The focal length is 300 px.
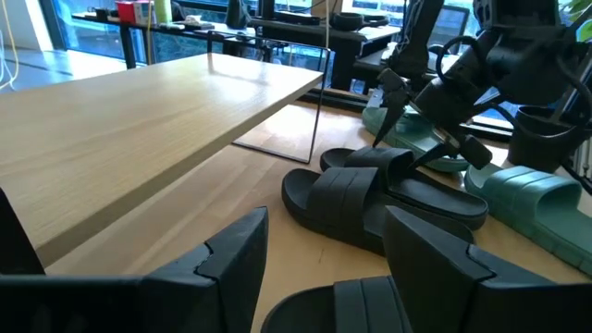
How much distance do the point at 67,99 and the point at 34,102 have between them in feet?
0.070

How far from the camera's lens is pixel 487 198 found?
0.427m

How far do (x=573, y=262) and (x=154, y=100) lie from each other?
1.599 feet

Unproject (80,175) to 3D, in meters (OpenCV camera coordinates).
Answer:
(-0.119, 0.003, 0.162)

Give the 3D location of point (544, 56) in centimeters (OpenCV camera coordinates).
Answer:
(24.7, -11.3, 29.7)

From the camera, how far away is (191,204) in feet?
1.248

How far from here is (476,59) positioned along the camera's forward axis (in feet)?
1.208

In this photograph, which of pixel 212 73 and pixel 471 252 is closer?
pixel 471 252

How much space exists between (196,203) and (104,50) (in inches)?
166.22

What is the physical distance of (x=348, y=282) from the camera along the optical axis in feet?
0.829

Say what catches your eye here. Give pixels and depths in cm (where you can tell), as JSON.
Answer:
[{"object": "black slides", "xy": [370, 198]}, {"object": "shelf", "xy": [130, 130], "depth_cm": 21.4}]

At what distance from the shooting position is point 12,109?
224mm

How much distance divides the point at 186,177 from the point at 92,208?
303mm

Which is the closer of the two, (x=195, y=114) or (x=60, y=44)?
(x=195, y=114)

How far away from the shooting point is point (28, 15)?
3557 mm

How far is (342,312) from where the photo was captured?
22.1cm

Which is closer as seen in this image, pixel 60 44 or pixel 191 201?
pixel 191 201

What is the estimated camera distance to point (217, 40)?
2.074 meters
